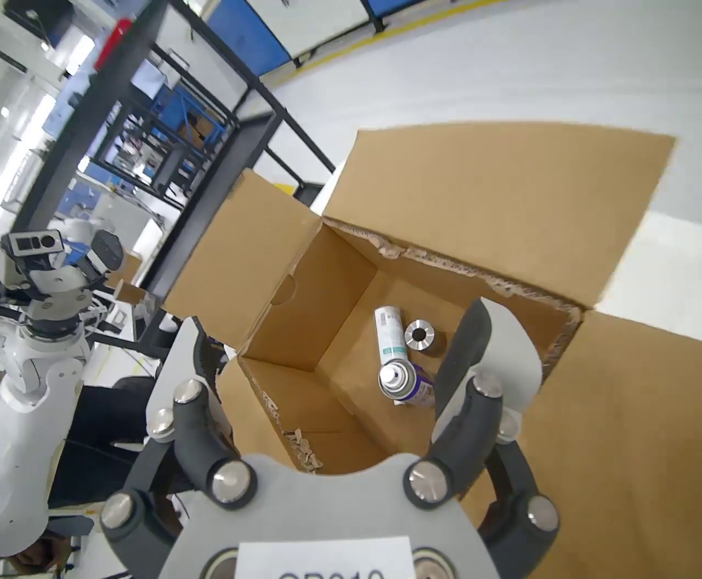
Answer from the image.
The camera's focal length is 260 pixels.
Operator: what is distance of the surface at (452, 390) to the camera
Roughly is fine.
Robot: 8cm from the camera.
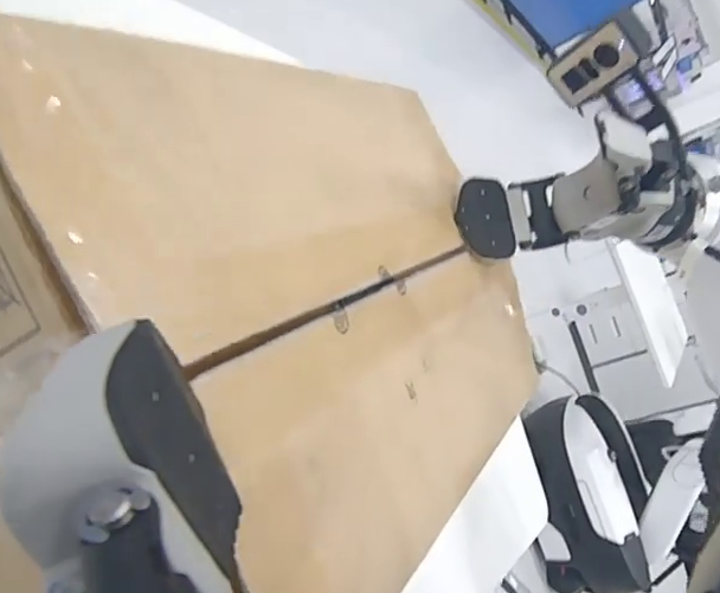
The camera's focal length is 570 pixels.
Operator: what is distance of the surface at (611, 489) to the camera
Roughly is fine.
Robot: 179cm from the camera.
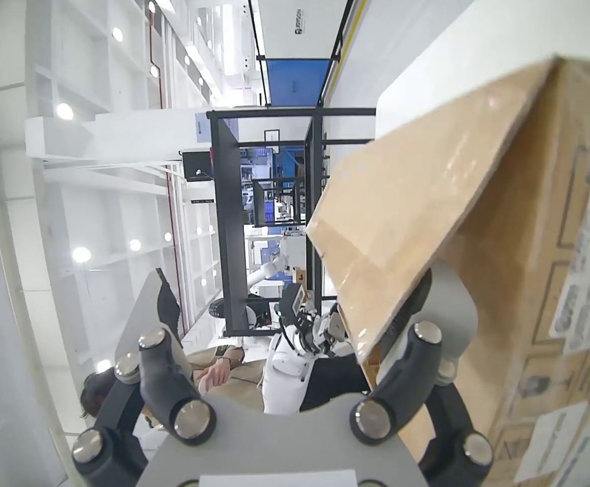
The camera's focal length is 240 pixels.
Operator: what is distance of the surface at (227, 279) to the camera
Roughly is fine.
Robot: 85cm from the camera.
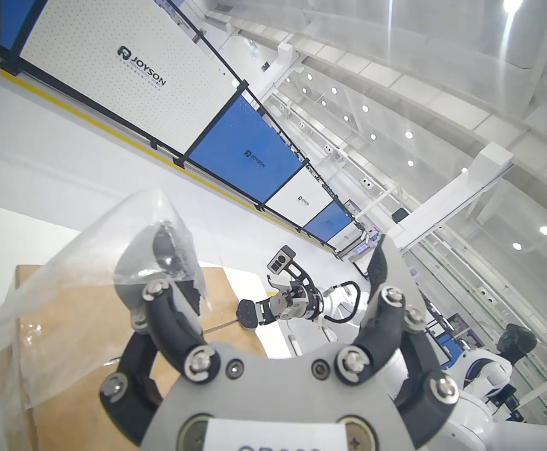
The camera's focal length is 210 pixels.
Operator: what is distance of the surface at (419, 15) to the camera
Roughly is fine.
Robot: 353cm from the camera.
